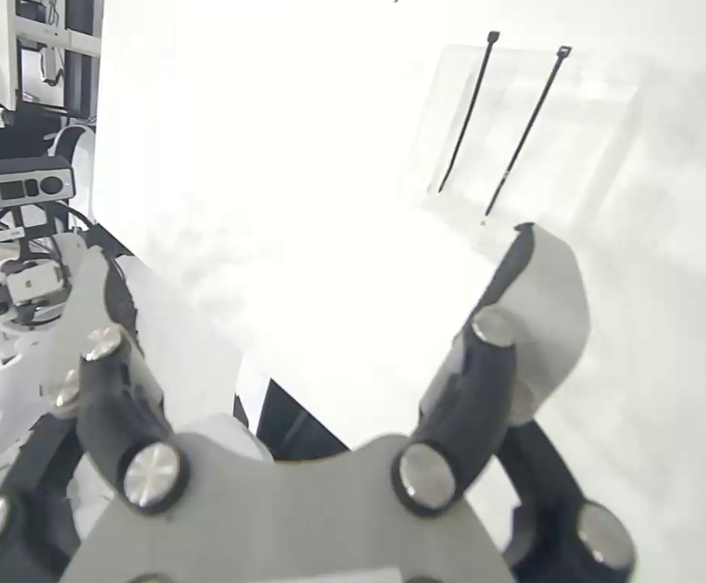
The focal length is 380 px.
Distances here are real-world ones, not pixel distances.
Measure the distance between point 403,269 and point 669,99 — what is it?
16.7 cm

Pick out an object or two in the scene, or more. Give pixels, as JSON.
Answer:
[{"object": "clear plastic sheet", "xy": [580, 134]}]

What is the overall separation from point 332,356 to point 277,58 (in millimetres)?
282

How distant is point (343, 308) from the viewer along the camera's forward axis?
1.032 feet

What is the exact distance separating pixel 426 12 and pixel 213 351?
1792 millimetres

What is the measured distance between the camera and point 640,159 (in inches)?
7.68

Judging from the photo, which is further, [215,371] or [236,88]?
[215,371]

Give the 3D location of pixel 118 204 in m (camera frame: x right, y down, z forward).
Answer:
(-0.399, -0.149, 0.538)

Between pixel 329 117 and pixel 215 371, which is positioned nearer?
pixel 329 117

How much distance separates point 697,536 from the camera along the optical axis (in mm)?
217

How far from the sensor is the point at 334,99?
10.94 inches

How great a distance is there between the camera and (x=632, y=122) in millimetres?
192

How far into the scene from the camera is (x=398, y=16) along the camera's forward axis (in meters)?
0.23

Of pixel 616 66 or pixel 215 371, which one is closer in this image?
pixel 616 66

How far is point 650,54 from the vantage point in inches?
7.16

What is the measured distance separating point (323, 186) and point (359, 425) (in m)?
0.21

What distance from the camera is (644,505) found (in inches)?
8.89

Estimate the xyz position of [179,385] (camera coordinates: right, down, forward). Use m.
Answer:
(-1.007, 0.534, 2.051)
